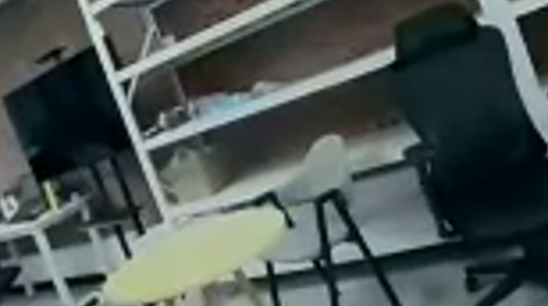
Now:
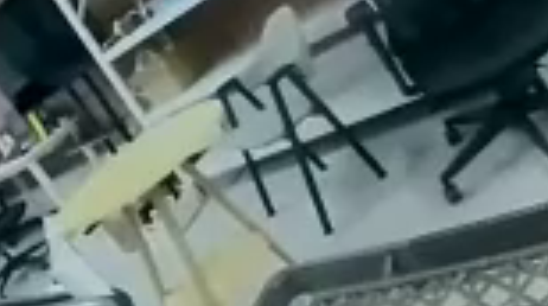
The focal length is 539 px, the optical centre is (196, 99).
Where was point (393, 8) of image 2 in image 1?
[440, 154]
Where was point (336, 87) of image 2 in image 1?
[368, 218]
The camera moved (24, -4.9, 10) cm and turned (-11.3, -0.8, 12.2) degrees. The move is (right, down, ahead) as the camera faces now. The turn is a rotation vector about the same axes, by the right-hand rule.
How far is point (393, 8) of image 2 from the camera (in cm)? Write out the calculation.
Same point in image 1: (440, 154)
Lens distortion: too large to triangulate
Depth by eye ≈ 174.7 cm
